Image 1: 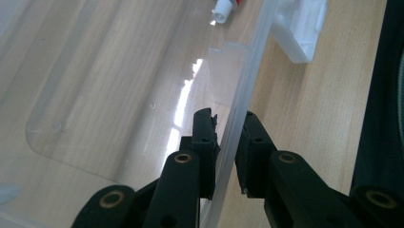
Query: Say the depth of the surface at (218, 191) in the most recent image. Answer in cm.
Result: 8.2 centimeters
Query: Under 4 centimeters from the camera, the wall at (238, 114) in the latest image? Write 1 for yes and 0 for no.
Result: 0
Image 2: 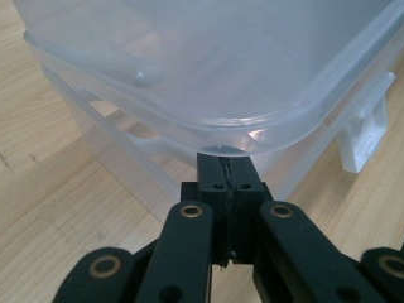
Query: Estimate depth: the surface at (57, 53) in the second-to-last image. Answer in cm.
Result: 20.5 centimeters
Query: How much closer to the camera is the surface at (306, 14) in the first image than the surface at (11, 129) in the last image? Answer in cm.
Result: 15.0 centimeters
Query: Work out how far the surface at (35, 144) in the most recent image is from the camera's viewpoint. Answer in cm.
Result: 25.9 centimeters
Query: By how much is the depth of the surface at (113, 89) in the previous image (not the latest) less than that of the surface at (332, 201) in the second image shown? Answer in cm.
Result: 6.8 centimeters
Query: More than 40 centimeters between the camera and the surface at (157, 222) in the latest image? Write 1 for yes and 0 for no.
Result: 0
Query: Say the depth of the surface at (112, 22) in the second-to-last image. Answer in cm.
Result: 20.7 centimeters
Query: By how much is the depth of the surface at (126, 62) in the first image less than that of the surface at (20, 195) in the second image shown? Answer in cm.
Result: 3.4 centimeters
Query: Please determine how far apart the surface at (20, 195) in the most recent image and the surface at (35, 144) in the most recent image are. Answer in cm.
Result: 5.3 centimeters
